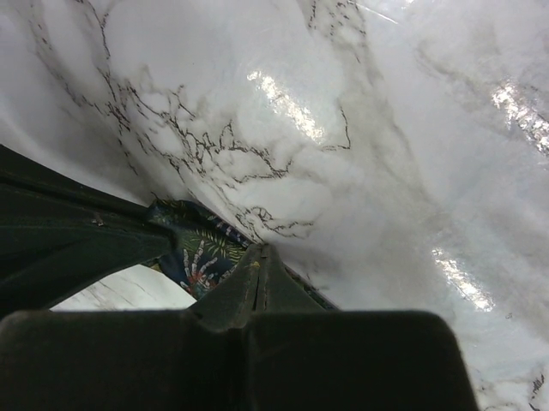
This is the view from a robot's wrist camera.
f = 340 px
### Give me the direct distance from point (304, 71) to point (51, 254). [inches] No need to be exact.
4

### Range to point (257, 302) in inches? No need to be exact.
3

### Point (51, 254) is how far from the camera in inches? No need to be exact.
5

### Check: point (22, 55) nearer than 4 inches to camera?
no

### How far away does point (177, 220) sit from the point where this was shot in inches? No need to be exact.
6

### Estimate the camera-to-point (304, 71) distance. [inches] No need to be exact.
5

